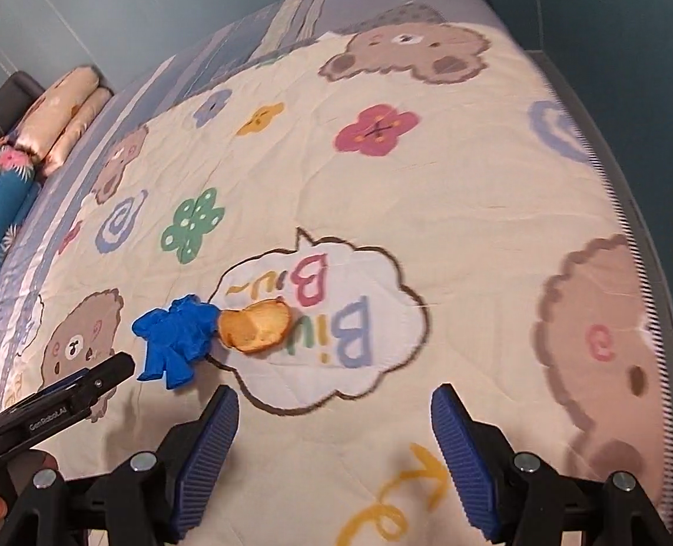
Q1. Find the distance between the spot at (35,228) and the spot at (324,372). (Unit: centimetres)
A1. Around 128.1 cm, point to point.

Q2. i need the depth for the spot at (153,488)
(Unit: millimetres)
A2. Looks like 69 mm.

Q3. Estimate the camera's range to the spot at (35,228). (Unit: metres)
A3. Close to 0.935 m.

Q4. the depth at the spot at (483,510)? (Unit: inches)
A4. I'd say 2.7 in.

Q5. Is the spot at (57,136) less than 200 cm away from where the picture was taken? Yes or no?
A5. Yes

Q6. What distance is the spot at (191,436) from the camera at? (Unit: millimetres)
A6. That's 89 mm.

